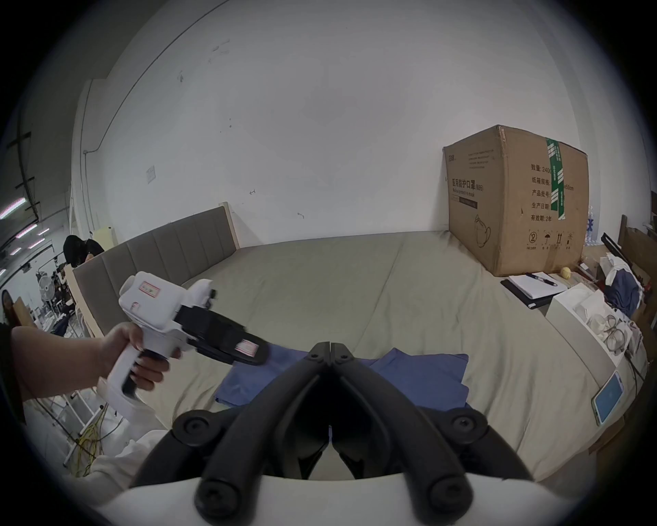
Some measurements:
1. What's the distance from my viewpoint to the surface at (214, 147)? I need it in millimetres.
1166 millimetres
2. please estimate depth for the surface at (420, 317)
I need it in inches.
16.8 inches
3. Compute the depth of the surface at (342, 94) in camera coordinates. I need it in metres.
0.868 metres
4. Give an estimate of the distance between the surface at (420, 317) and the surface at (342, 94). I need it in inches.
48.2 inches
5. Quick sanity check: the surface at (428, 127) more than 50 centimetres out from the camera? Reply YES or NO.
YES
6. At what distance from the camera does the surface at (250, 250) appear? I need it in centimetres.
131.0 centimetres
